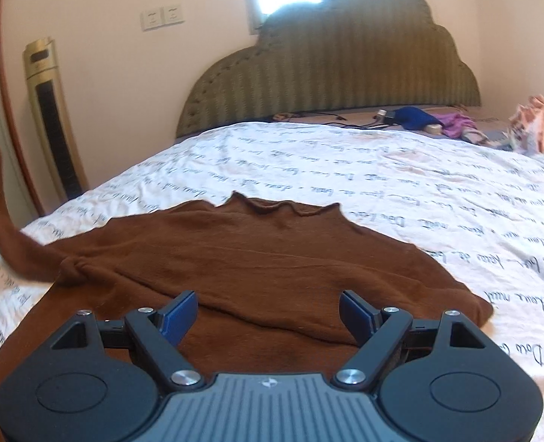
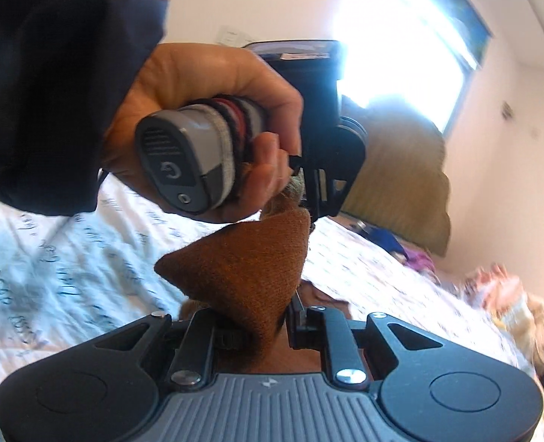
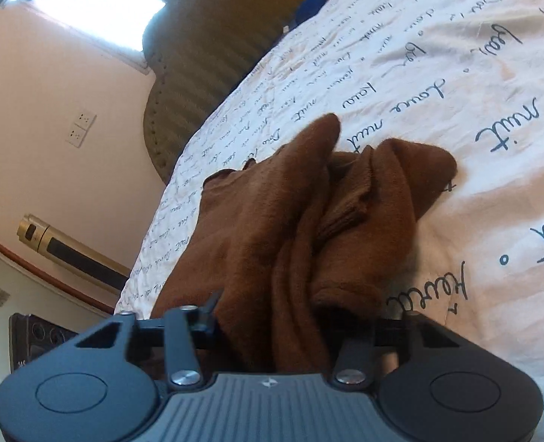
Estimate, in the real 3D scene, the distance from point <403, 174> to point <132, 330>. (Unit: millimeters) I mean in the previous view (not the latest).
The distance is about 1702 mm.
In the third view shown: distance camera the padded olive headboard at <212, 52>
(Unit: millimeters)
I'd say 1089 mm.
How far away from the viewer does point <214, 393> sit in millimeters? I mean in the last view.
About 50 mm.
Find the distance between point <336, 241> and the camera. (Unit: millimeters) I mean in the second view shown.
665 mm or so.
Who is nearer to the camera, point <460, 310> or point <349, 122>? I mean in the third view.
The closer one is point <460, 310>.
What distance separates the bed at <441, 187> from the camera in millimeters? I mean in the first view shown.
The bed at <441, 187> sits about 429 mm away.
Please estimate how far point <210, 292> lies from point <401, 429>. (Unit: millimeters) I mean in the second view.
Looks like 69 mm.
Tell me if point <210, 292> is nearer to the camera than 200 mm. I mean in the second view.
yes
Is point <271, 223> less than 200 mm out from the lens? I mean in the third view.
yes
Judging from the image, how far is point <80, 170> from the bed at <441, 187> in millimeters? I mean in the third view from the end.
They're about 1086 mm apart.
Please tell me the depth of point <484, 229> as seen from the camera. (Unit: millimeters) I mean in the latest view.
Point <484, 229> sits about 92 mm away.
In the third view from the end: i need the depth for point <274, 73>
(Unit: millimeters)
Estimated at 1082 mm.
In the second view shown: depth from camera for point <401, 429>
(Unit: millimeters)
Depth: 39 mm.
